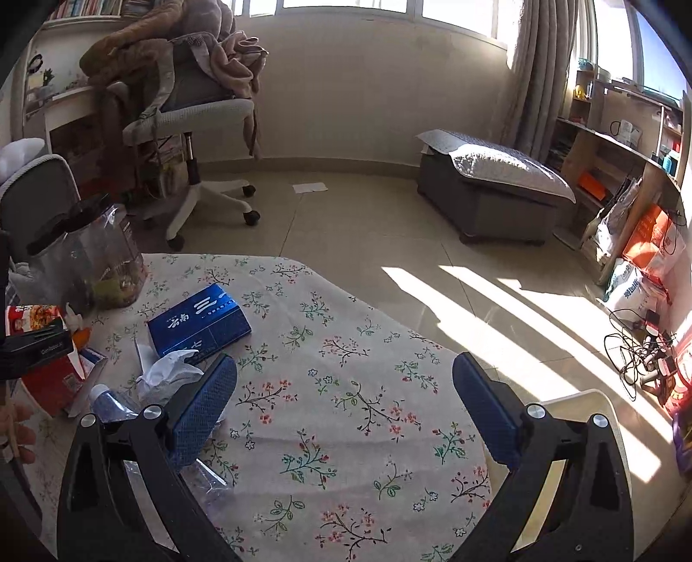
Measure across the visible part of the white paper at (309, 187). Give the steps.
Physical size ≈ 16.5 cm
Edge pixels: (294, 189), (326, 186)
Size in the image = √((326 - 294)² + (189 - 186)²) = 32 px
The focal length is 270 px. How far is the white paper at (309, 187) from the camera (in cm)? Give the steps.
Depth = focal length · physical size / size in the image = 270 · 16.5 / 32 = 139.2 cm
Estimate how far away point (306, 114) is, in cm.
132.0
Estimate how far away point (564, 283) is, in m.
0.84
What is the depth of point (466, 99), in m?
1.19
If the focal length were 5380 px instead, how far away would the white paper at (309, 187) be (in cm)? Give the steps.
Depth = focal length · physical size / size in the image = 5380 · 16.5 / 32 = 2774.1 cm
